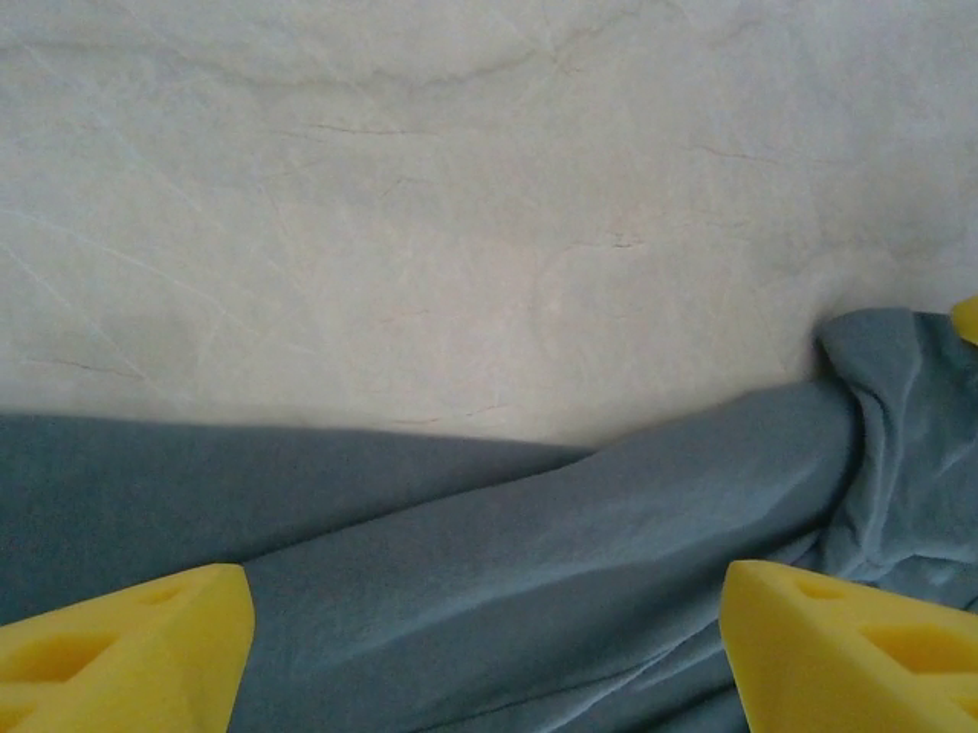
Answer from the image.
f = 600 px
Q1. The grey cloth @ (544, 599) - up or down from the gripper axis in the wrist image?
A1. down

Q2. The grey cloth @ (544, 599) is on the left or the right of the end effector?
A2. right

Q3. Tell me the distance from the camera to the grey cloth @ (544, 599). Give it in inches.
A3. 7.8

